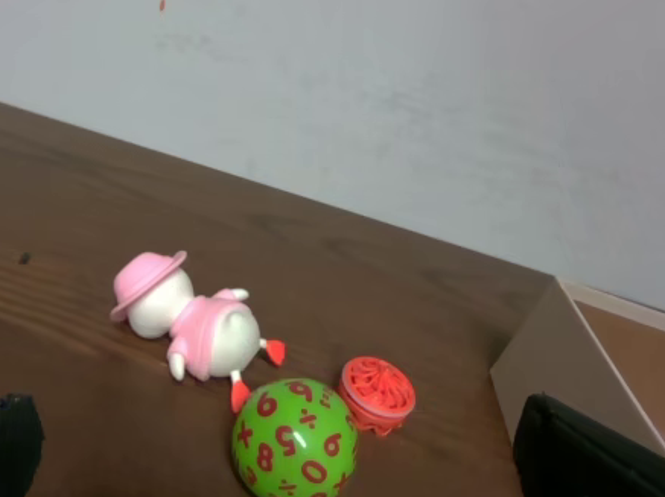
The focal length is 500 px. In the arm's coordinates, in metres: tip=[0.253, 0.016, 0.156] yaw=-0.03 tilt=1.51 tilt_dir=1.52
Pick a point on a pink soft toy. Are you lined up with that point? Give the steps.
Pink soft toy: at (210, 324)
Spot straight below the gripper: below the image
Gap right in the image ≈ -0.001 m
Gap up in the image ≈ 0.181 m
Image right, in the arm's axes = (cos(yaw), sin(yaw)) = (cos(-0.03), sin(-0.03)) = (1.000, -0.030)
Image up, in the arm's axes = (-sin(yaw), cos(yaw)) = (0.030, 1.000)
Move = gap right * image right + gap up * image up = -0.001 * (1.000, -0.030) + 0.181 * (0.030, 1.000) = (0.004, 0.181) m
New position = tip + move = (0.253, 0.016) + (0.004, 0.181) = (0.257, 0.197) m
Distance to move = sqrt(0.004^2 + 0.181^2) = 0.181 m
Lined up (within 0.02 m)? 0.181 >= 0.02, so no
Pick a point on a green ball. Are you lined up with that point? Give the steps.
Green ball: at (294, 433)
Spot straight below the gripper: below the image
Gap right in the image ≈ 0.045 m
Gap up in the image ≈ 0.094 m
Image right, in the arm's axes = (cos(yaw), sin(yaw)) = (cos(-0.03), sin(-0.03)) = (1.000, -0.030)
Image up, in the arm's axes = (-sin(yaw), cos(yaw)) = (0.030, 1.000)
Move = gap right * image right + gap up * image up = 0.045 * (1.000, -0.030) + 0.094 * (0.030, 1.000) = (0.048, 0.093) m
New position = tip + move = (0.253, 0.016) + (0.048, 0.093) = (0.301, 0.109) m
Distance to move = sqrt(0.048^2 + 0.093^2) = 0.105 m
Lined up (within 0.02 m)? 0.105 >= 0.02, so no
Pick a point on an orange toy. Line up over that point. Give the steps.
Orange toy: at (376, 389)
Spot straight below the gripper: below the image
Gap right in the image ≈ 0.116 m
Gap up in the image ≈ 0.172 m
Image right, in the arm's axes = (cos(yaw), sin(yaw)) = (cos(-0.03), sin(-0.03)) = (1.000, -0.030)
Image up, in the arm's axes = (-sin(yaw), cos(yaw)) = (0.030, 1.000)
Move = gap right * image right + gap up * image up = 0.116 * (1.000, -0.030) + 0.172 * (0.030, 1.000) = (0.121, 0.169) m
New position = tip + move = (0.253, 0.016) + (0.121, 0.169) = (0.374, 0.185) m
Distance to move = sqrt(0.121^2 + 0.169^2) = 0.208 m
Already lined up (within 0.02 m)? 0.208 >= 0.02, so no
